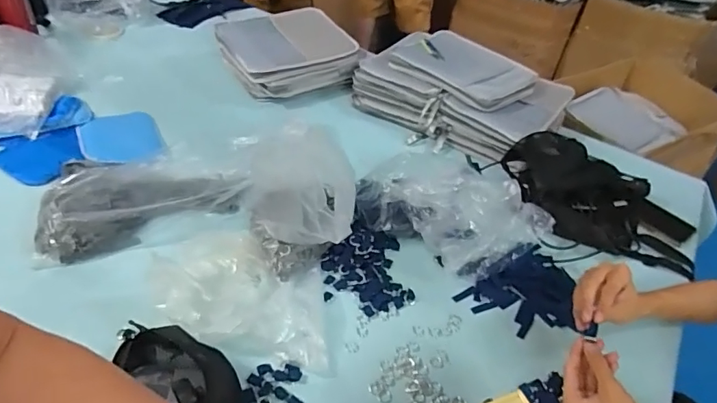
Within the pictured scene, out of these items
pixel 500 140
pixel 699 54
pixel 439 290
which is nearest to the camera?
pixel 439 290

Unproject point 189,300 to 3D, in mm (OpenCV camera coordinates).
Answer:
(-233, 137, 674)

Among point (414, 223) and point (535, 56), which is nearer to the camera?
point (414, 223)

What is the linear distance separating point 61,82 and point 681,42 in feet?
7.454

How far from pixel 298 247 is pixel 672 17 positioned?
2.033m

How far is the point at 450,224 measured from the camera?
2.649ft

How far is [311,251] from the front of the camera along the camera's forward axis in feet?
2.592

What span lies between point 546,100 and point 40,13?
1.294 meters

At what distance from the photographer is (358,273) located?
2.620 ft

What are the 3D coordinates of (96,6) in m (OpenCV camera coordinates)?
(-0.702, -0.523, 1.315)

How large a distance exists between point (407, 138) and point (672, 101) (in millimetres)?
1057

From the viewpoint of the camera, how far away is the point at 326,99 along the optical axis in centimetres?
118.8

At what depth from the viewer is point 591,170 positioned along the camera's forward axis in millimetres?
876

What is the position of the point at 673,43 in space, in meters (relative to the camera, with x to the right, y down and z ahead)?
(1.340, -0.670, 2.045)

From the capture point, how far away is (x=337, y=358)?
27.38 inches

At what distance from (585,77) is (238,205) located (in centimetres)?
121.3

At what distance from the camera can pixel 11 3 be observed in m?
1.137

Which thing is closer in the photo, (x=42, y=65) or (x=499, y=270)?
(x=499, y=270)

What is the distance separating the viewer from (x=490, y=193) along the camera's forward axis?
818 mm

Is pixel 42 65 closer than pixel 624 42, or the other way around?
pixel 42 65

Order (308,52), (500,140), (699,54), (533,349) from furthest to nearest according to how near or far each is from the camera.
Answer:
(699,54) > (308,52) > (500,140) > (533,349)

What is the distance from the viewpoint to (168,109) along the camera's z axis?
3.729 ft

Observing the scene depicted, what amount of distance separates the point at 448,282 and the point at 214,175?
461 millimetres
